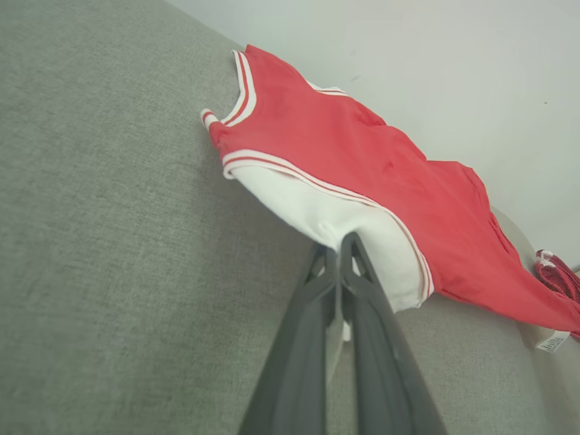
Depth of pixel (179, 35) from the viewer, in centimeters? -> About 28.6 cm.
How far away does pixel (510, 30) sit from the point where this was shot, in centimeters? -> About 48.3 cm.
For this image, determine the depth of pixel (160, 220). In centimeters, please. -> About 16.3 cm.
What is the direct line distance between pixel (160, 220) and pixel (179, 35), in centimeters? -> About 21.2 cm.
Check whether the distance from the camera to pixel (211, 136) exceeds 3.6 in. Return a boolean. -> True
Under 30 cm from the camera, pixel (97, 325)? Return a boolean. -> True
